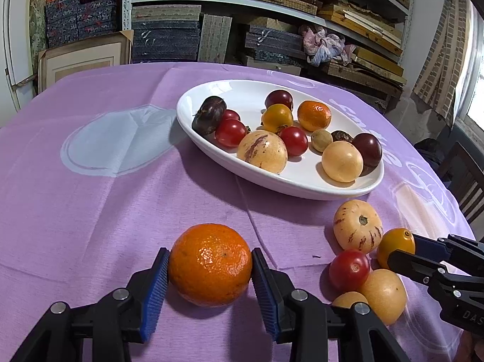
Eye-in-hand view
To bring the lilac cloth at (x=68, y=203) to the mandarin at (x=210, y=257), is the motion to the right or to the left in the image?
right
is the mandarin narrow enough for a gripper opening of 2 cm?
no
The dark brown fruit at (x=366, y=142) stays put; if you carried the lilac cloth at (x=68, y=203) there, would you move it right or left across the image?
right
